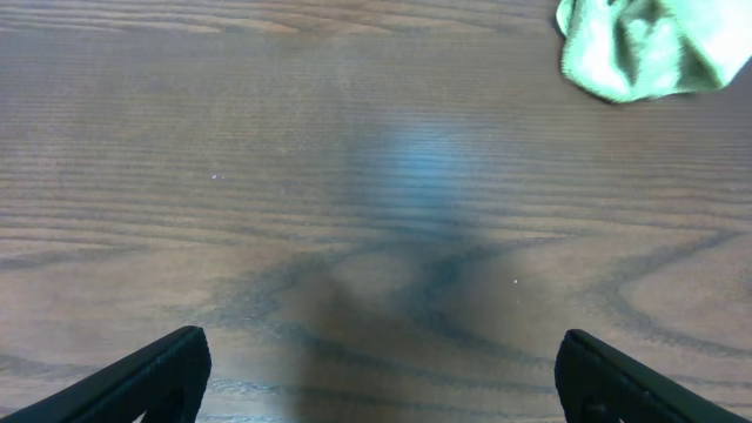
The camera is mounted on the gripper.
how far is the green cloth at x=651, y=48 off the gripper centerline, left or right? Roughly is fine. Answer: 20 cm right, more or less.
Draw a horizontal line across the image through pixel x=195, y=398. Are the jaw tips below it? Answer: No.
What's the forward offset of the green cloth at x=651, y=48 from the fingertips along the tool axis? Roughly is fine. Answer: About 24 cm.
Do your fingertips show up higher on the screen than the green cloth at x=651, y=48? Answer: No.
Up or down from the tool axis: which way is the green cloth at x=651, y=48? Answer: It's up.
